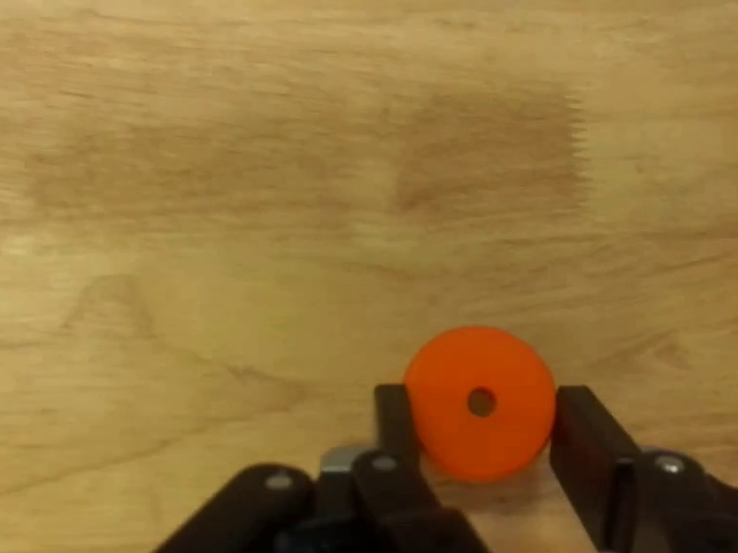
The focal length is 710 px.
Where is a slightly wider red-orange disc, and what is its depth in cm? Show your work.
Position in the image: (477, 369)
Edges: (465, 328), (503, 477)
Size in pixels = sqrt((503 - 465)**2 + (477 - 328)**2) = 154 px
Real size ~ 3.5 cm
Depth = focal length * real size / size in pixels = 710 * 3.5 / 154 = 16.1 cm
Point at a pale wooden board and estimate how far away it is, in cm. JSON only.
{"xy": [121, 220], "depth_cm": 19.3}
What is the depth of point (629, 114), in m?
0.215
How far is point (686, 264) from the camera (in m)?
0.206
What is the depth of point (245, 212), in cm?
19.6
